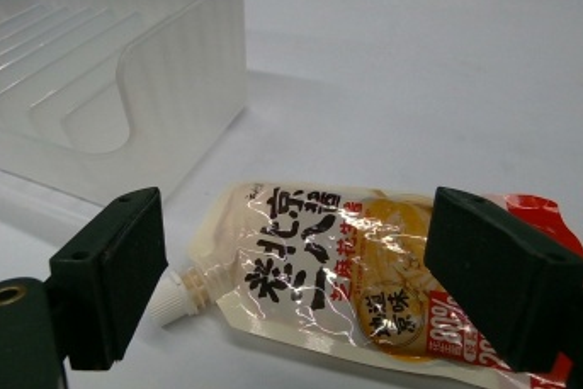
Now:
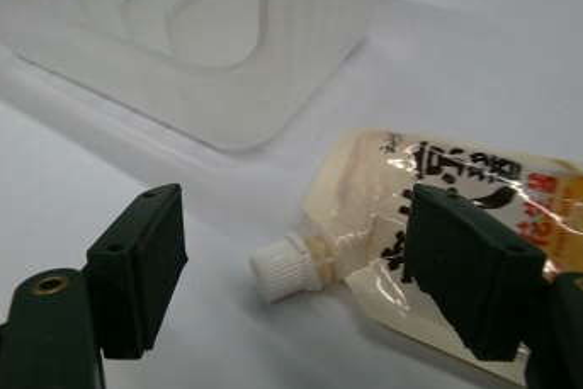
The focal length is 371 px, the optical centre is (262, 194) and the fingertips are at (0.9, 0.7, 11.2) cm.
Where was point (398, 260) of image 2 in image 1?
[258, 281]
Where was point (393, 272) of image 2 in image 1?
[253, 291]
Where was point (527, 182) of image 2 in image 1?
[343, 209]
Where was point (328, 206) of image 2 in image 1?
[205, 247]
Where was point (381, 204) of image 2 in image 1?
[244, 240]
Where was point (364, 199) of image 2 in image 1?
[232, 238]
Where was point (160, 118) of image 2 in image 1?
[76, 193]
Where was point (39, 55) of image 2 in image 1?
out of view
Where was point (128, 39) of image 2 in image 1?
[37, 138]
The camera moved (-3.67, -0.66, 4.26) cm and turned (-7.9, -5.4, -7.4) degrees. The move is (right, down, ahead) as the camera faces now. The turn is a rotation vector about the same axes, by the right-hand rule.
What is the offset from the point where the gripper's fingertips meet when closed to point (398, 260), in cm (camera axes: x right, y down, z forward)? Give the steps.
Same point in image 1: (258, 281)
Lens distortion: small
Without the rotation = (258, 281) rotated by (7.9, 5.4, 7.4) degrees = (285, 230)
Shift in x = 285 - 398 = -113 px
Pixels from centre = 285 - 262 = 23 px
Depth = (focal length · move right - pixels from centre · move ahead) / shift = (371 · (-3.67) - 23 · 4.26) / (-113) = (-1361.57 - 97.98) / (-113) = -1459.55 / (-113) = 12.9 cm
Right of the camera = (x - centre x) · depth / focal length = (398 - 262) · 12.9 / 371 = 4.7 cm
Down from the camera = (y - centre y) · depth / focal length = (260 - 194) · 12.9 / 371 = 2.3 cm
Offset = (right, down, depth) - fingertips = (4.7, 2.3, 12.9) - (0.9, 0.7, 11.2) = (3.8, 1.6, 1.7) cm
Would the fingertips close on that exact spot? no
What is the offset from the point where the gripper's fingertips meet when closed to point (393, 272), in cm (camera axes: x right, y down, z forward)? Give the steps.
Same point in image 1: (253, 291)
Lens distortion: small
Without the rotation = (253, 291) rotated by (7.9, 5.4, 7.4) degrees = (279, 238)
Shift in x = 279 - 393 = -114 px
Pixels from centre = 279 - 262 = 17 px
Depth = (focal length · move right - pixels from centre · move ahead) / shift = (371 · (-3.67) - 17 · 4.26) / (-114) = (-1361.57 - 72.42) / (-114) = -1433.99 / (-114) = 12.6 cm
Right of the camera = (x - centre x) · depth / focal length = (393 - 262) · 12.6 / 371 = 4.4 cm
Down from the camera = (y - centre y) · depth / focal length = (272 - 194) · 12.6 / 371 = 2.6 cm
Offset = (right, down, depth) - fingertips = (4.4, 2.6, 12.6) - (0.9, 0.7, 11.2) = (3.5, 1.9, 1.4) cm
Would the fingertips close on that exact spot? no
